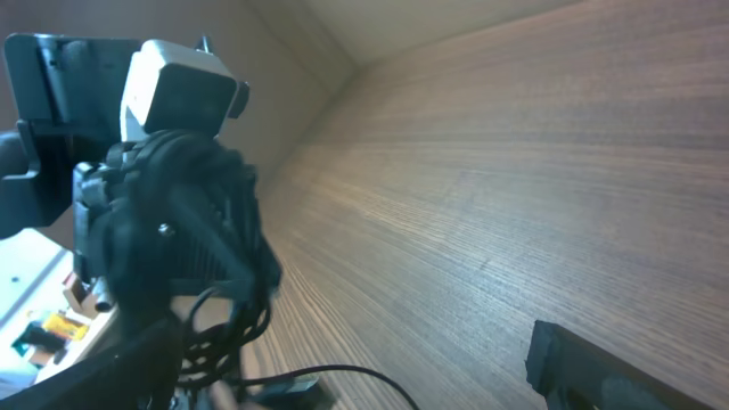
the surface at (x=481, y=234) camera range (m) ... 0.36
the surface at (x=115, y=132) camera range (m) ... 0.24
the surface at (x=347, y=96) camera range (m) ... 0.90
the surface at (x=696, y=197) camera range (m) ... 0.25
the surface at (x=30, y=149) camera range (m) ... 0.23
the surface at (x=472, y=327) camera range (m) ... 0.31
